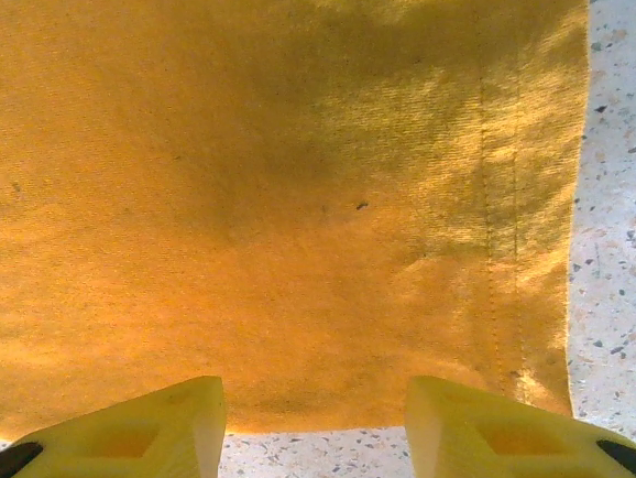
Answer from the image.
Query: Is the point at (x=380, y=260) nearer to the point the photo was taken from than the point at (x=307, y=47)?
1: No
2: Yes
Result: 1
Query: How far is the point at (x=248, y=94) from me, looking through this camera?
1: 10.4 cm
2: 7.1 cm
Result: 1
Query: How far is the point at (x=295, y=445) from where the picture was taken?
1: 39.8 cm
2: 63.5 cm
3: 24.9 cm
4: 15.6 cm
Result: 4
